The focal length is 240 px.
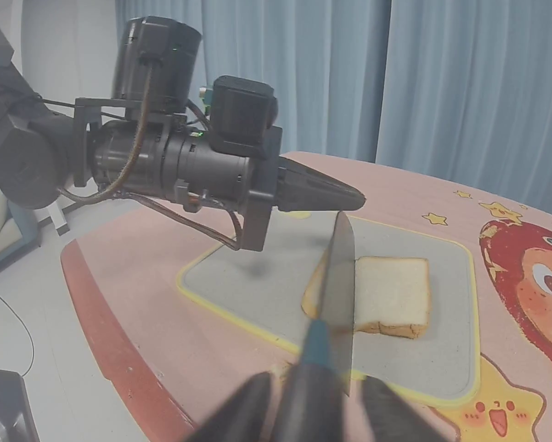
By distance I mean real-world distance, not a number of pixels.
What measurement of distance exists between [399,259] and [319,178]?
0.099 m

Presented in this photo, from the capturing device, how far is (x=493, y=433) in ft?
0.208

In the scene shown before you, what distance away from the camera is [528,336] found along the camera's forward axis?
0.108 metres

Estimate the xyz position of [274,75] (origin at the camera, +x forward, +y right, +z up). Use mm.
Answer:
(1167, -28, 756)

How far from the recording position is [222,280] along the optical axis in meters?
0.205

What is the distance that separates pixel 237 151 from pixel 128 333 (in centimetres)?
15.5

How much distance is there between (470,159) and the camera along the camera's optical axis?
689 millimetres

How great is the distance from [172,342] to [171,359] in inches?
0.55

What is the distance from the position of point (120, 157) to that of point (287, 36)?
4.012 ft

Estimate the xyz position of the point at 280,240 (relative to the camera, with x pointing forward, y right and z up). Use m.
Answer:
(0.251, 0.005, -0.020)

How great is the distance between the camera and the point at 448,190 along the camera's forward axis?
0.377 meters

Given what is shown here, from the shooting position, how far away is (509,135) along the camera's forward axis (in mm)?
556

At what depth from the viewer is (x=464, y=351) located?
0.373 feet

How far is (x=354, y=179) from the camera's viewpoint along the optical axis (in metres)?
0.426

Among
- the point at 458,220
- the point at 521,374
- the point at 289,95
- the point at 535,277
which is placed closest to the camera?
the point at 521,374

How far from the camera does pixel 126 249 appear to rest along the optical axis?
267 millimetres

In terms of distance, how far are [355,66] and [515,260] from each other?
939mm

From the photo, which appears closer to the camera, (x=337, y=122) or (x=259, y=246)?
(x=259, y=246)

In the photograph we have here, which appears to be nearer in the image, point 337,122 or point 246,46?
point 337,122

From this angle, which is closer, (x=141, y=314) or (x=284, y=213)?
(x=141, y=314)

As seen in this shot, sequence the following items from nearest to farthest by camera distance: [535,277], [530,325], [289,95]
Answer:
[530,325], [535,277], [289,95]

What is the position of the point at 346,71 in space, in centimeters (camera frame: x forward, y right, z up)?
(89.1, 26.5, 62.9)

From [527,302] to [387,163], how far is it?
33.75 inches
